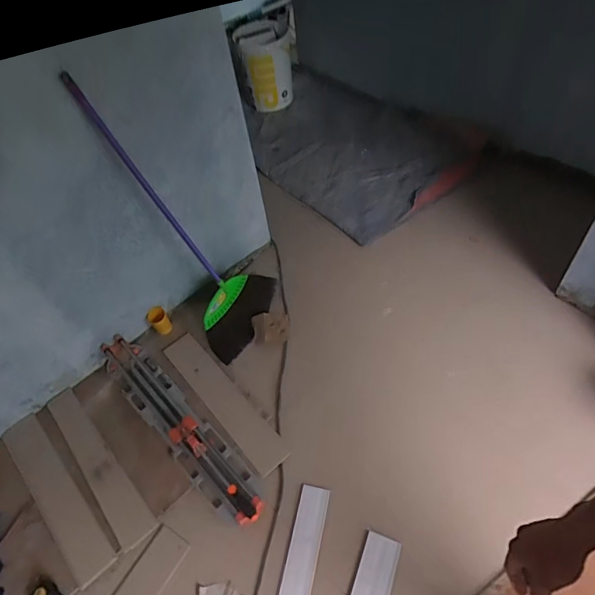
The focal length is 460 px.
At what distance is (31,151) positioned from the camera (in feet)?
3.68

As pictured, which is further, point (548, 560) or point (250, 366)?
point (250, 366)

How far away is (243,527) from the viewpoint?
1243mm

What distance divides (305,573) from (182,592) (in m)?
0.33

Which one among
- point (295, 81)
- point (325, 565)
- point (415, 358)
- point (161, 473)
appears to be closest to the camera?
point (325, 565)

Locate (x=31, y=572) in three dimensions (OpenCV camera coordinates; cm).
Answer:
(-72.3, 74.6, 123.9)

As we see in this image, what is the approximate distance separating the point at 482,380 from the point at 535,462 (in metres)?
0.30

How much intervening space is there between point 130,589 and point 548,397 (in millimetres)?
1382

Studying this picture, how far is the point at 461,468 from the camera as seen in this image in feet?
4.92

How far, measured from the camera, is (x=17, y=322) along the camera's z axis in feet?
4.36

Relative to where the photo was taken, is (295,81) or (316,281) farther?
(295,81)

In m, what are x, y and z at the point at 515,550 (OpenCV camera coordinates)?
(0.299, 0.347, 0.626)

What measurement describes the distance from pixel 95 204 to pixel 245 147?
546mm

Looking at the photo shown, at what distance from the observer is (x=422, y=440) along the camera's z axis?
5.052 feet

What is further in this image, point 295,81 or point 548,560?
point 295,81

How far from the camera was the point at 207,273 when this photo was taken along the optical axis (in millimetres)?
1612

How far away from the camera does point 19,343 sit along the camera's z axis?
1.37 meters

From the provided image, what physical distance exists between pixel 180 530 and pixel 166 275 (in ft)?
2.58

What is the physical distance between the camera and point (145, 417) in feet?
4.77

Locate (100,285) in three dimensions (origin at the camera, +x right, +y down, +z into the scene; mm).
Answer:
(-619, -37, 1433)

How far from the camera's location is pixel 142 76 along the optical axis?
3.933ft

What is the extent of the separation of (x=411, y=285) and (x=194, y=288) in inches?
32.63

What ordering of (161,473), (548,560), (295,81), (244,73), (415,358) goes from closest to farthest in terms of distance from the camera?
1. (548,560)
2. (161,473)
3. (415,358)
4. (295,81)
5. (244,73)
